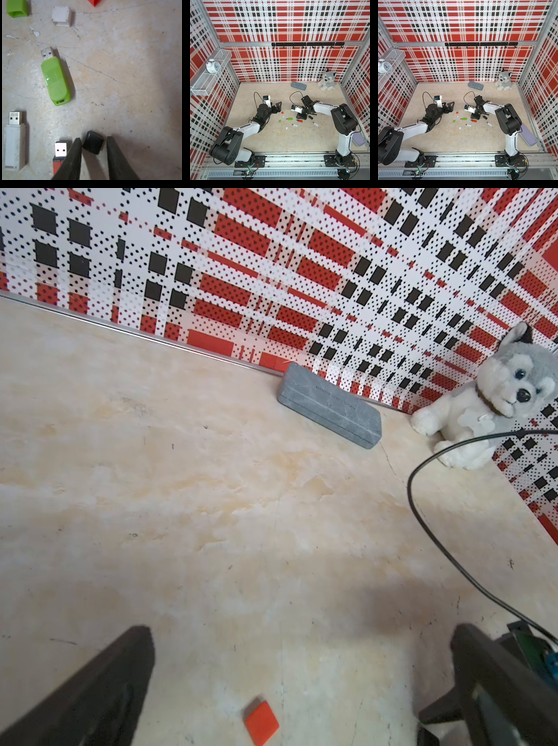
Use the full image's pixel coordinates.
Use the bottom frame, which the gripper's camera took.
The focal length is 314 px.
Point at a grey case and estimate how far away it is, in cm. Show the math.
Location: (329, 412)
Endpoints: (282, 379), (381, 434)
Size in pixels = √((381 − 282)² + (434 − 379)²) = 113 px
Real size ≈ 16.2 cm
Depth = focal length × real size ÷ size in pixels = 314 × 16.2 ÷ 113 = 45.0 cm
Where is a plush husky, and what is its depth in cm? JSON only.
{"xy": [491, 395], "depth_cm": 50.4}
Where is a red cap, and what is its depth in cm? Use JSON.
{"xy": [262, 722], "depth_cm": 20.2}
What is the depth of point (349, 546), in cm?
33.9
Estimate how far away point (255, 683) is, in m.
0.219
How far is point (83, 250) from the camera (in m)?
0.361
